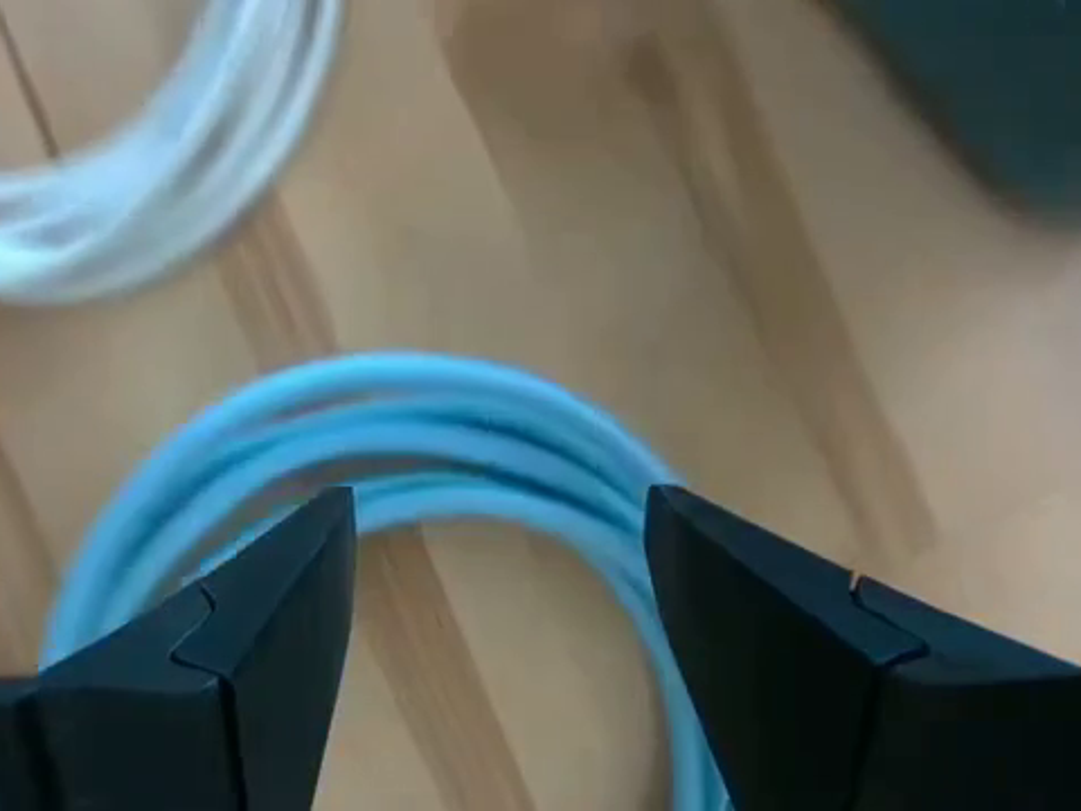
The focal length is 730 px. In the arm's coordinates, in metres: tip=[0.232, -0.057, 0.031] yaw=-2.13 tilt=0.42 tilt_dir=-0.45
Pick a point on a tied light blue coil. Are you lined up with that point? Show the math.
Tied light blue coil: at (530, 460)
Where the gripper would land: (510, 505)
Error right in the image ≈ 0.004 m
Error up in the image ≈ 0.009 m
Image right, in the arm's axes = (cos(yaw), sin(yaw)) = (cos(-2.13), sin(-2.13)) = (-0.531, -0.848)
Image up, in the arm's axes = (-sin(yaw), cos(yaw)) = (0.848, -0.531)
Move = error right · image right + error up · image up = 0.004 · (-0.531, -0.848) + 0.009 · (0.848, -0.531) = (0.006, -0.008) m
Goal = tip + move = (0.232, -0.057) + (0.006, -0.008) = (0.238, -0.065) m
Distance to move = √(0.006² + (-0.008)²) = 0.010 m
Lined up (within 0.02 m)? 0.010 < 0.02, so yes
